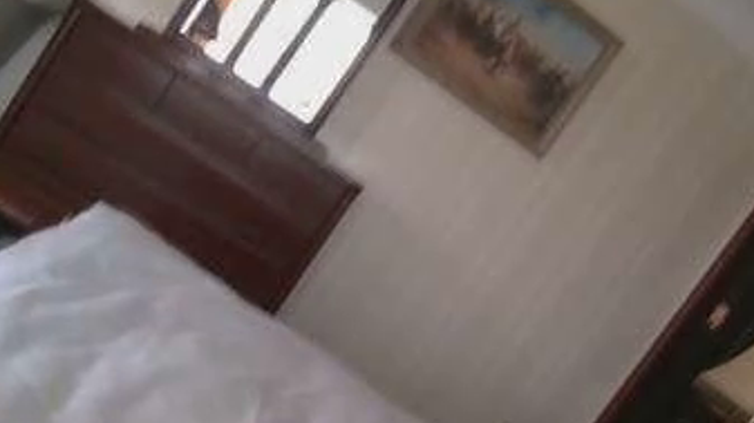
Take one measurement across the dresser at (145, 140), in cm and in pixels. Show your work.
Physical size ≈ 113.1 cm
Edges: (32, 69), (317, 249)
Size in pixels = √((317 − 32)² + (249 − 69)²) = 337 px
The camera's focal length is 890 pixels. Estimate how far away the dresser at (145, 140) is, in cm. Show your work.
Distance = focal length × physical size / size in pixels = 890 × 113.1 / 337 = 298.7 cm
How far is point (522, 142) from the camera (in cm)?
373.1
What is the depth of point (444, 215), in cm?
374.5
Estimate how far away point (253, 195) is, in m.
3.15
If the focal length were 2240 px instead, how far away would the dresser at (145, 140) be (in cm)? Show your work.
Distance = focal length × physical size / size in pixels = 2240 × 113.1 / 337 = 751.8 cm
